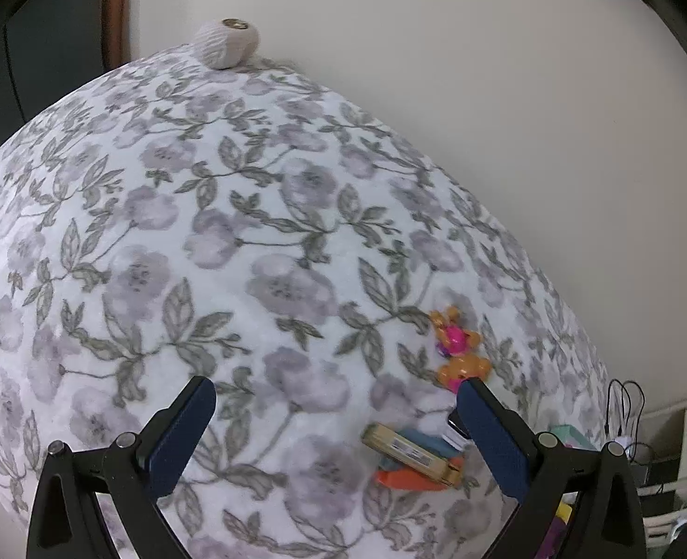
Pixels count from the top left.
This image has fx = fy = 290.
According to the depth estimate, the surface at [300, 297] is nine inches from the camera.
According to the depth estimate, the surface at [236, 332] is eight inches from the camera.
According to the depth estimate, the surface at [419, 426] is eight inches from the camera.
